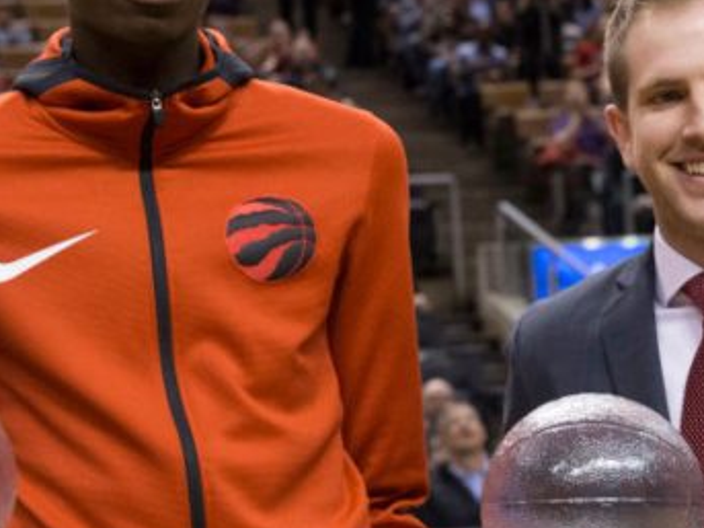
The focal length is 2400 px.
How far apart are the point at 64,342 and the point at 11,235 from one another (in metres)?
0.15

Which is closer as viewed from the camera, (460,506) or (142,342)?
(142,342)

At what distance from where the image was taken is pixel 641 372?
9.31ft

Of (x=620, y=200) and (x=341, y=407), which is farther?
(x=620, y=200)

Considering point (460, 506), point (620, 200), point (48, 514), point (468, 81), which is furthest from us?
point (468, 81)

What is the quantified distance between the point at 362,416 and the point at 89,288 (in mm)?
393

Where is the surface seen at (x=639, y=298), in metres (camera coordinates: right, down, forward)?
(0.34, 0.04, 2.90)

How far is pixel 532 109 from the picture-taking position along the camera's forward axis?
50.6 feet

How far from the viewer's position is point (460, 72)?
16034mm

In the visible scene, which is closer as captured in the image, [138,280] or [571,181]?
[138,280]

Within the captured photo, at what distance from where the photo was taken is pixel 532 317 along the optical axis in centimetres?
304

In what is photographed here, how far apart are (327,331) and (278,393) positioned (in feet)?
0.48

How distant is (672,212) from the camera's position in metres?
2.82

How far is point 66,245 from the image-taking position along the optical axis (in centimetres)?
279

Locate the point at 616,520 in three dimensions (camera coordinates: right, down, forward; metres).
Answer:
(0.28, 0.27, 2.57)

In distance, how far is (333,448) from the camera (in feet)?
9.40

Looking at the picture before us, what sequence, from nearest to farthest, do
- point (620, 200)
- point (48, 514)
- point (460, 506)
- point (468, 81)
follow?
point (48, 514) → point (460, 506) → point (620, 200) → point (468, 81)

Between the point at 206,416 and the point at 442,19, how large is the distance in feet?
45.7

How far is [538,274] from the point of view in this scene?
12.4 meters

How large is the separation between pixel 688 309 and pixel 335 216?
432mm

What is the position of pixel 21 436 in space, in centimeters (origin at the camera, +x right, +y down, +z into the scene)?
(-38, 20, 278)

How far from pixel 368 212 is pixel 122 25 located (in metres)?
0.38

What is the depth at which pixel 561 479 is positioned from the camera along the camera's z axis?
260cm
